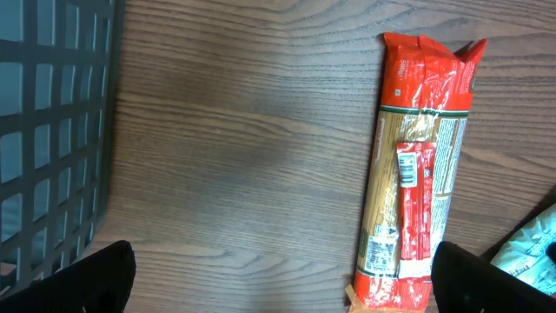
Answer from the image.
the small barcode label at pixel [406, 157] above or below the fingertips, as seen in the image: Above.
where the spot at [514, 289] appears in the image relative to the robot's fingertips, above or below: Below.
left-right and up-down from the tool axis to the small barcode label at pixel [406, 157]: Right: 12 centimeters; down: 4 centimeters.
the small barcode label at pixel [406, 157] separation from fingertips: 20 centimeters.
